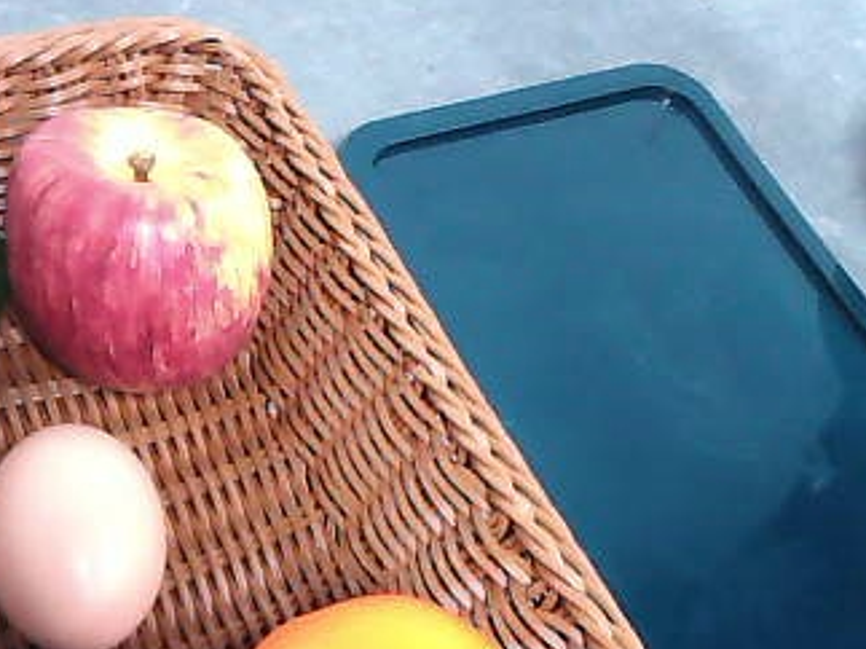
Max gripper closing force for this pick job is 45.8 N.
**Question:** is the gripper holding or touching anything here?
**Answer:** No gripper is visible in the photo, and nothing is seen being held.

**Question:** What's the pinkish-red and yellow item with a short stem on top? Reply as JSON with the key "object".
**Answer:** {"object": "apple"}

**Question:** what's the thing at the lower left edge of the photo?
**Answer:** It's an egg.

**Question:** The apple @ (140, 242) width? In centimeters, please. Round it. Digits only.
**Answer:** 7

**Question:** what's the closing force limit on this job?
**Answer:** The closing force limit is 45.8 N.

